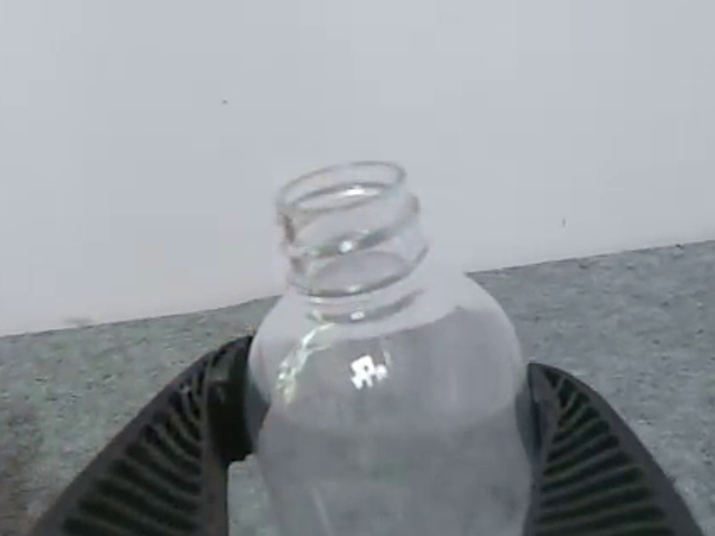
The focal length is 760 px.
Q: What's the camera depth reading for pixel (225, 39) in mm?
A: approximately 480 mm
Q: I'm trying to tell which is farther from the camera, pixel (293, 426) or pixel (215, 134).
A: pixel (215, 134)
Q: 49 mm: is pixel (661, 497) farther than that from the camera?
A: yes
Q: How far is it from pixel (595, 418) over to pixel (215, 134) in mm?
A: approximately 435 mm
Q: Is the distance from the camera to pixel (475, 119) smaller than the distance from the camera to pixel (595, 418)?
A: no
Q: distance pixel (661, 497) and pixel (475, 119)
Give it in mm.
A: approximately 477 mm
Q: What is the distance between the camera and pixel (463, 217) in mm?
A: approximately 580 mm
